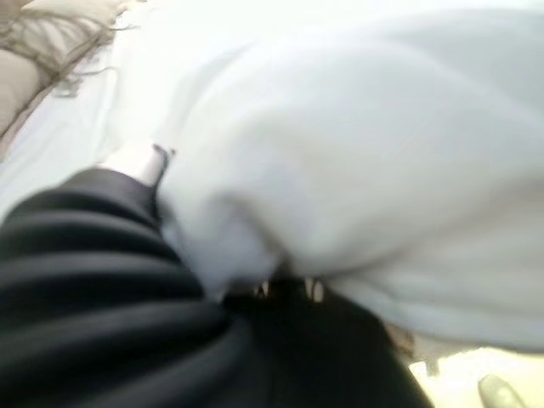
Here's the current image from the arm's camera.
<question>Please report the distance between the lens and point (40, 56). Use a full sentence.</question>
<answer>Along the camera's viewing axis, point (40, 56) is 29.4 in out.</answer>
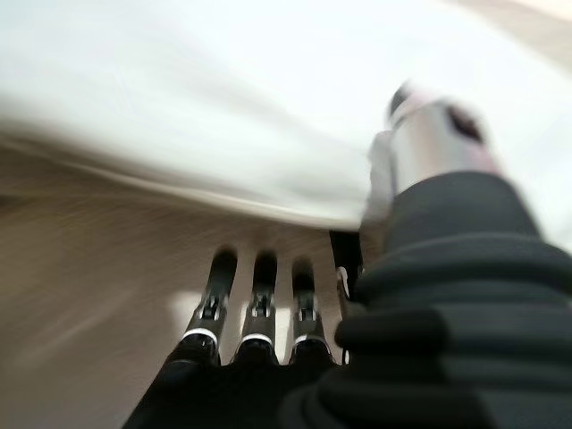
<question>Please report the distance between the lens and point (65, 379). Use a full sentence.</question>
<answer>Along the camera's viewing axis, point (65, 379) is 6.4 in out.</answer>
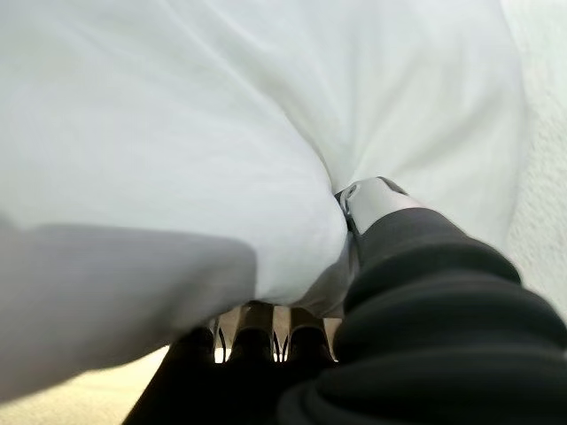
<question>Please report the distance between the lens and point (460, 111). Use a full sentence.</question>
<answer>Along the camera's viewing axis, point (460, 111) is 6.9 in out.</answer>
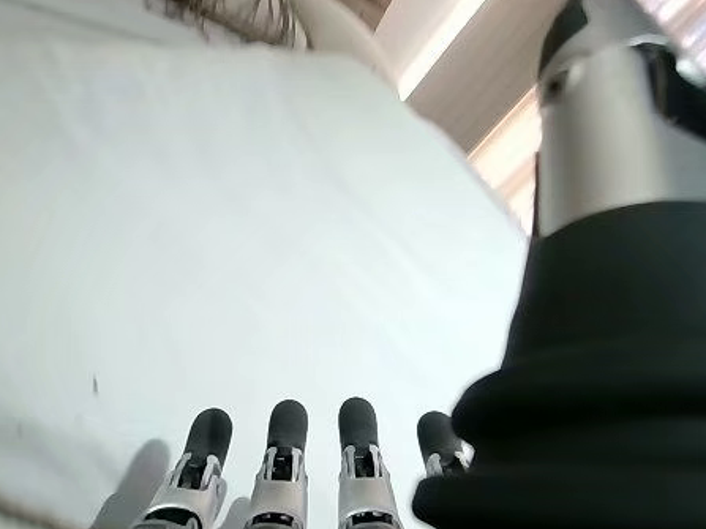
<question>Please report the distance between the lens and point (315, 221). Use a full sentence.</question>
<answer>Along the camera's viewing axis, point (315, 221) is 18.9 in out.</answer>
